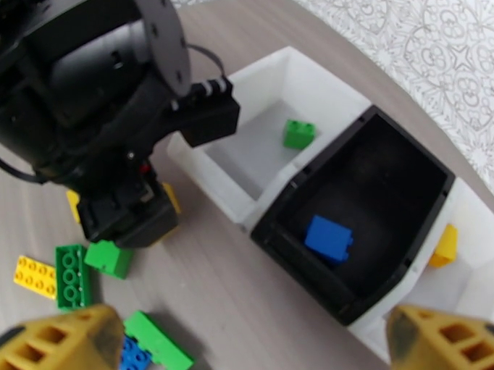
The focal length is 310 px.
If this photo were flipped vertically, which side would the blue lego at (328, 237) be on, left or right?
right
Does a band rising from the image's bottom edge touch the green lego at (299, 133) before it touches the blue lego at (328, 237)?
no
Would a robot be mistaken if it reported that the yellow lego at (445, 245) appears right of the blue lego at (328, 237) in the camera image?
no
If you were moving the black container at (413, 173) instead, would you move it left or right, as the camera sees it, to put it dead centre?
left
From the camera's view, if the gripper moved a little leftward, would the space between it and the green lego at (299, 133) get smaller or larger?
larger
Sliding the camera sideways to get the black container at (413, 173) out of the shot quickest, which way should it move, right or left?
left
